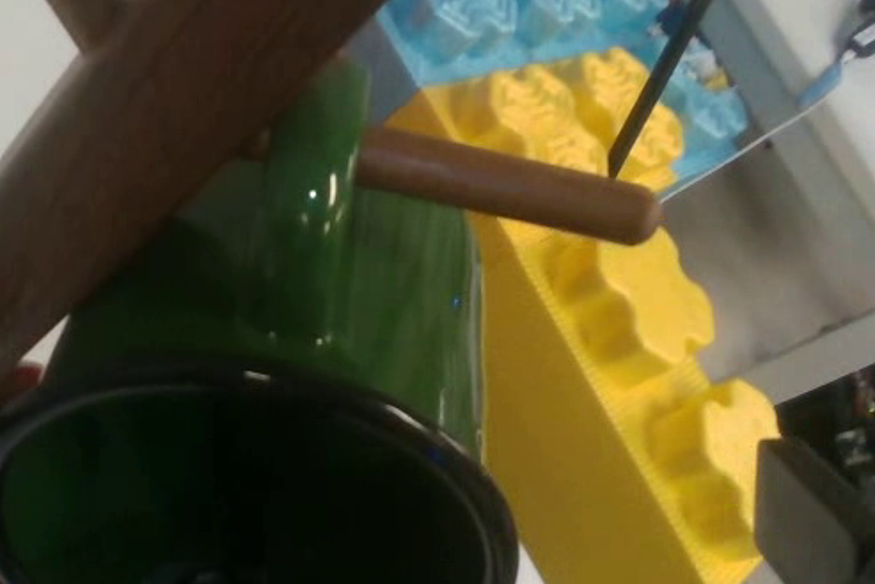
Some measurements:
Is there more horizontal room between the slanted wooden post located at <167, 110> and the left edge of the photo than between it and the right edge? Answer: no
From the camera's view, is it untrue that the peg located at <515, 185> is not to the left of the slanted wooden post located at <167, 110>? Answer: no
